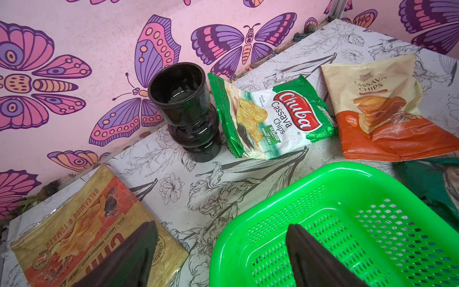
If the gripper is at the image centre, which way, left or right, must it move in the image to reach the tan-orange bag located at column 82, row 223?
Left.
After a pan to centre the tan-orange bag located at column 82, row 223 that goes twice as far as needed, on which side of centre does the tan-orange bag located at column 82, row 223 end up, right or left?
Right.
